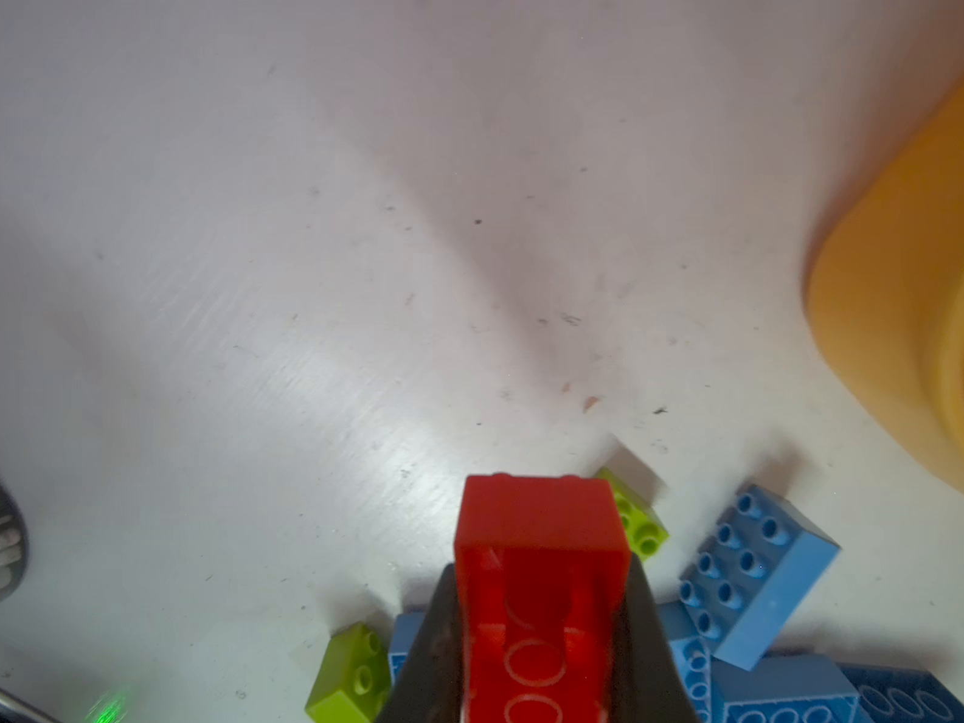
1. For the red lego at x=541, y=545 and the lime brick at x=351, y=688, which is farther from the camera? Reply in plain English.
Between the red lego at x=541, y=545 and the lime brick at x=351, y=688, the object deeper in the scene is the lime brick.
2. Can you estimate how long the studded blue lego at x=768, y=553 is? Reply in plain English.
The length of the studded blue lego at x=768, y=553 is about 64mm.
